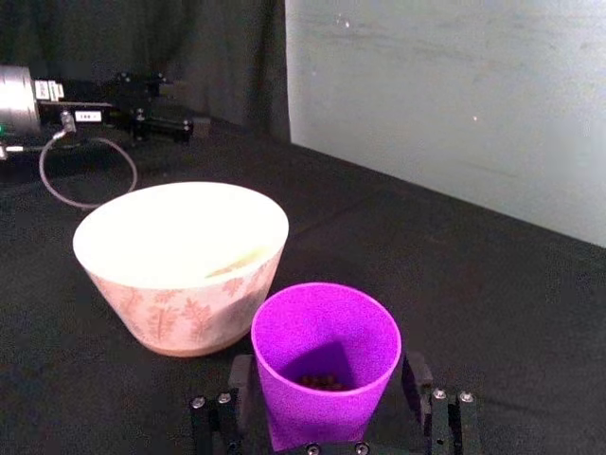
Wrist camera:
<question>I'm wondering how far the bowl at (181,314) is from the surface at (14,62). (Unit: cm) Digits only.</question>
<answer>70.1</answer>
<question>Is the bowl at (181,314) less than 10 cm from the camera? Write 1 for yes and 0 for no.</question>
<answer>0</answer>
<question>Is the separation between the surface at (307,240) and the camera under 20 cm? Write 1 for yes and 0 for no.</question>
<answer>0</answer>
